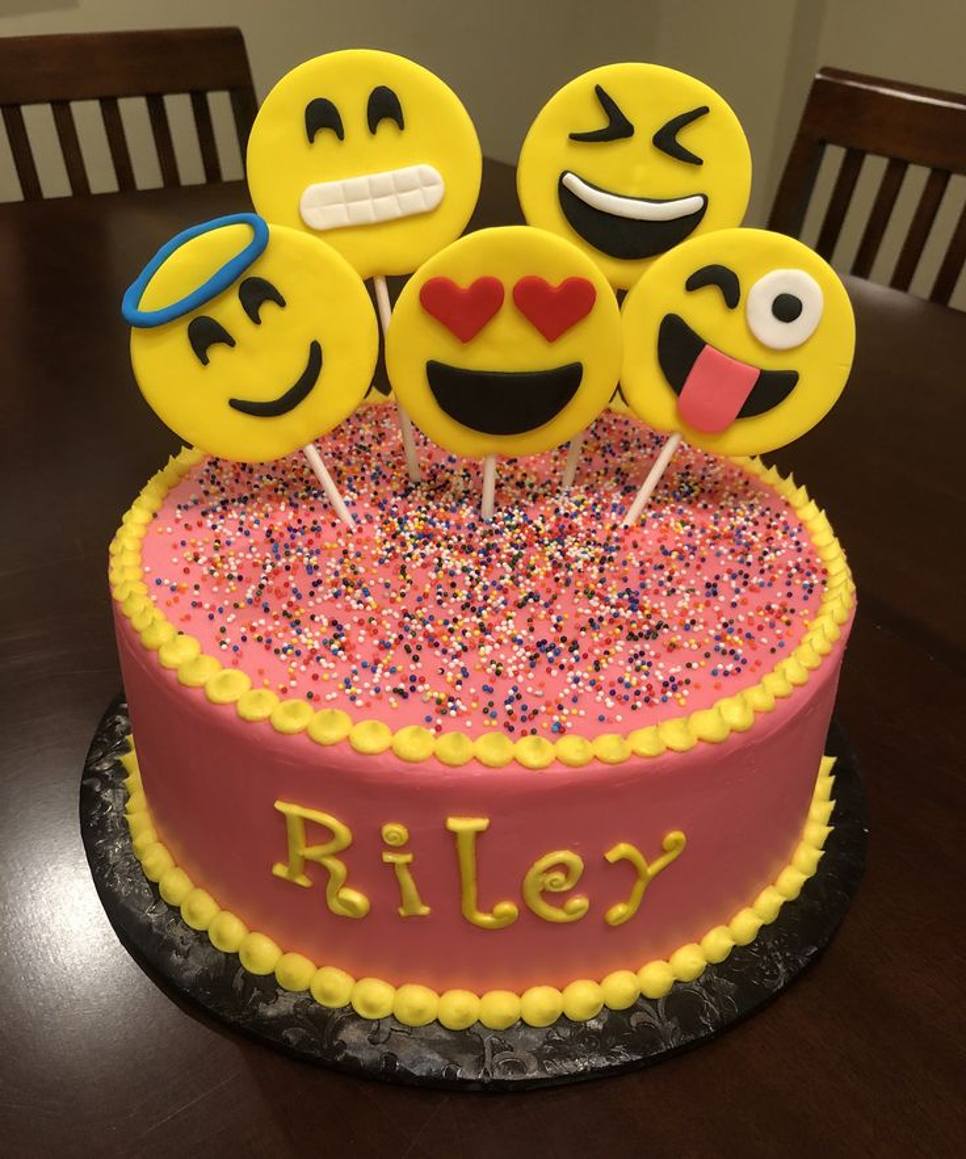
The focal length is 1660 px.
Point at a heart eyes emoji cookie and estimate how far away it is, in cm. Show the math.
Pixel: (504, 344)
Edges: (404, 404), (604, 281)
Span in pixels = sqrt((604 - 404)^2 + (404 - 281)^2) = 235 px
True span ≈ 7.3 cm
Distance = focal length * true span / span in pixels = 1660 * 7.3 / 235 = 51.6 cm
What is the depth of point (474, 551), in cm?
54.2
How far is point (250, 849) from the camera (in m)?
0.508
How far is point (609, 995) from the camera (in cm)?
51.6
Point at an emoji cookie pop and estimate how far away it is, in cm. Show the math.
Pixel: (365, 163)
Edges: (318, 57), (416, 478)
Span in pixels = sqrt((416 - 318)^2 + (478 - 57)^2) = 432 px
True span ≈ 14.1 cm
Distance = focal length * true span / span in pixels = 1660 * 14.1 / 432 = 54.2 cm
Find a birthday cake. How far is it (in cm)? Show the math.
Pixel: (484, 565)
Edges: (458, 105), (465, 1024)
Span in pixels = sqrt((465 - 458)^2 + (1024 - 105)^2) = 919 px
True span ≈ 28.8 cm
Distance = focal length * true span / span in pixels = 1660 * 28.8 / 919 = 52.0 cm
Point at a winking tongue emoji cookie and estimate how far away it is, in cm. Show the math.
Pixel: (734, 345)
Edges: (626, 516), (823, 261)
Span in pixels = sqrt((823 - 626)^2 + (516 - 261)^2) = 322 px
True span ≈ 10.3 cm
Distance = focal length * true span / span in pixels = 1660 * 10.3 / 322 = 53.1 cm
